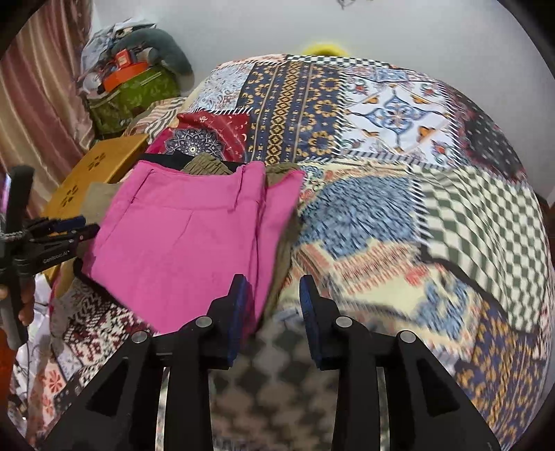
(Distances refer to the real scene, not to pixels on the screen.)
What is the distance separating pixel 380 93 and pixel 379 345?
0.418 m

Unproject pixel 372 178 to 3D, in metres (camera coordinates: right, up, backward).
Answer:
(0.109, 0.055, -0.208)

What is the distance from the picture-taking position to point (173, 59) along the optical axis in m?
0.910

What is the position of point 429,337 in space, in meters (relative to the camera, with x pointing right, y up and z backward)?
(0.096, -0.065, -0.091)

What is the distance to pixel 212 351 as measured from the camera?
65mm

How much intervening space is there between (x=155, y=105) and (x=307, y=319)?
962 millimetres

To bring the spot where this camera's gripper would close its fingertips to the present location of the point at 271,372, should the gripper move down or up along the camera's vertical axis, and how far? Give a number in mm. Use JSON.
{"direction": "down", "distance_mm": 37}

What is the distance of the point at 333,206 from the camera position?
7.83 inches

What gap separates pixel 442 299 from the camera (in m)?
0.098

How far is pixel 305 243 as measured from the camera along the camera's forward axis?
0.177m

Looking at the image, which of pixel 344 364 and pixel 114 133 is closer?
pixel 344 364

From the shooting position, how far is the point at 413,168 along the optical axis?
23.3 centimetres

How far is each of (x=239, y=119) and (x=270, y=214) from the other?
0.274m

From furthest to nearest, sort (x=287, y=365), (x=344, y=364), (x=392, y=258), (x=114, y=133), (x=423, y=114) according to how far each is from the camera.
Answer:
1. (x=114, y=133)
2. (x=423, y=114)
3. (x=392, y=258)
4. (x=287, y=365)
5. (x=344, y=364)

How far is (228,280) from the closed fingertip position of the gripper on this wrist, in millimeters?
31

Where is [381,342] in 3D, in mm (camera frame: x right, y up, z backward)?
(43, -44, -67)

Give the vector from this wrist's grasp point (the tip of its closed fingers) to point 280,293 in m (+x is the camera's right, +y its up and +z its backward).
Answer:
(0.005, -0.008, -0.014)

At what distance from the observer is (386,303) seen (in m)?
0.098

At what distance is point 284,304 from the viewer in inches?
5.19

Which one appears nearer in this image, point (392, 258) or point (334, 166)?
point (392, 258)

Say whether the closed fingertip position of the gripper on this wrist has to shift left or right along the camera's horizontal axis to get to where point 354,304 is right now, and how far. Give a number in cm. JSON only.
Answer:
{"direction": "right", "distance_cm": 4.3}

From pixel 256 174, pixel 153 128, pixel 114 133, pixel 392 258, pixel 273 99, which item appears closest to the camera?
pixel 392 258

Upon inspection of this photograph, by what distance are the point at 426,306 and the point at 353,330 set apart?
0.223 feet

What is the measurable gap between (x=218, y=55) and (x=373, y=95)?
3.789 feet

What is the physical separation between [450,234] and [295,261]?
0.125 metres

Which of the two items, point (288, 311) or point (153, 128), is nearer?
point (288, 311)

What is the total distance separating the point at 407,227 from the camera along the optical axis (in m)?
0.134
